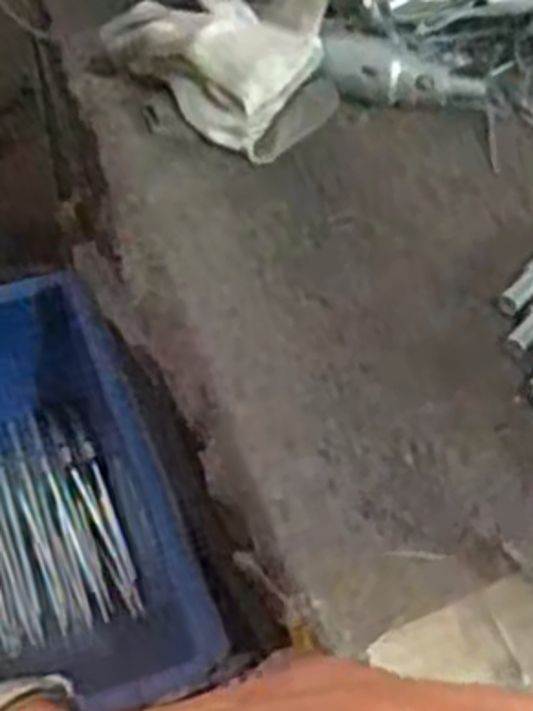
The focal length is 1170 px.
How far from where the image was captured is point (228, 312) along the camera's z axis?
0.410 meters

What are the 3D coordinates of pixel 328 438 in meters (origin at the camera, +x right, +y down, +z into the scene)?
(0.020, 0.027, 0.375)

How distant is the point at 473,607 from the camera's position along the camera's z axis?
32.6 cm

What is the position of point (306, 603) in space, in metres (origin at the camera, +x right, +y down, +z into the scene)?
(0.012, 0.071, 0.332)

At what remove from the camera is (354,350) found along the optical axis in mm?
401

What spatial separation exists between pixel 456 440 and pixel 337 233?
10.1 cm

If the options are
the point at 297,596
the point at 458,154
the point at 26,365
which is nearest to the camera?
the point at 297,596

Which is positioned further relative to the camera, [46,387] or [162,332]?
[46,387]

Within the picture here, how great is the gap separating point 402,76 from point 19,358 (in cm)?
30.1

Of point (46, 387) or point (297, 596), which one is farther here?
point (46, 387)

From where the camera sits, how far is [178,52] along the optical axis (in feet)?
1.466

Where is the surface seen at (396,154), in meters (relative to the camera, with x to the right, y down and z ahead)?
(0.052, -0.079, 0.460)

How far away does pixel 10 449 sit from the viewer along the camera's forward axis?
27.11 inches

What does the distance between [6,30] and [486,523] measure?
97.0 centimetres

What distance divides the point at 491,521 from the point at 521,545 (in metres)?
0.013

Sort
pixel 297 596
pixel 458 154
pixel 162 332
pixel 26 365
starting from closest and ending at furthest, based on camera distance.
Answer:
1. pixel 297 596
2. pixel 162 332
3. pixel 458 154
4. pixel 26 365

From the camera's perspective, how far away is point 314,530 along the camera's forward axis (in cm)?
34.9

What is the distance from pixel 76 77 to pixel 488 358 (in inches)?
8.38

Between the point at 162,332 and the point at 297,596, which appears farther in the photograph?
the point at 162,332

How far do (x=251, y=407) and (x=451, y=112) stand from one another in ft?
0.549

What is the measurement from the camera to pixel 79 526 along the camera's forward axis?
698 mm

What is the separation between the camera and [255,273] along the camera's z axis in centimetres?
42.0

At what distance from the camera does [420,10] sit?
18.65 inches
